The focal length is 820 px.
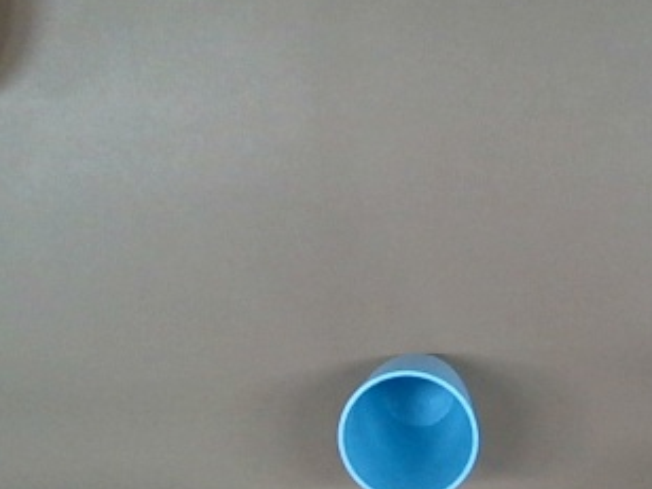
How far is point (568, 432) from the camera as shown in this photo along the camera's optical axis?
53.4 centimetres

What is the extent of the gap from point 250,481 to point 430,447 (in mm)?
140

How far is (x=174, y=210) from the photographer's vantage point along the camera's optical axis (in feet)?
1.863

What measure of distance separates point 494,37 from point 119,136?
0.251 metres

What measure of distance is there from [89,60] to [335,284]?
212mm

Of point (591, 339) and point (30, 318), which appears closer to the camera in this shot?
point (591, 339)

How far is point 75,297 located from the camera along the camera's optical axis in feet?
1.920

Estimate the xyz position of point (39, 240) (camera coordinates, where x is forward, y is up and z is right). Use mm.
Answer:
(586, 1, -190)

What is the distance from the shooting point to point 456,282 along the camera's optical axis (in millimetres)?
539

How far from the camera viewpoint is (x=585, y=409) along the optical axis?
530 millimetres

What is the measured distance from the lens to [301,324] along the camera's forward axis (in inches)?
22.03

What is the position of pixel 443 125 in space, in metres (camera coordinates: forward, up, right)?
(0.533, 0.075, 0.076)

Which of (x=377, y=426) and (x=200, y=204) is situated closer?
(x=377, y=426)

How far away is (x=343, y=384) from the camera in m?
0.558

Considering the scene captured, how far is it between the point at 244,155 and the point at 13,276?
0.181 metres

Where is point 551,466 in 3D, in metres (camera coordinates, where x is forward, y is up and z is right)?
(0.537, -0.152, 0.155)

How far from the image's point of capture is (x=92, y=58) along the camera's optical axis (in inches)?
22.41

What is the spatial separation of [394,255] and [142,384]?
0.197 m

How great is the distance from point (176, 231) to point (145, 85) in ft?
0.311

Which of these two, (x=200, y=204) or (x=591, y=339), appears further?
(x=200, y=204)

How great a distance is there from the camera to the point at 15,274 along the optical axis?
591 millimetres
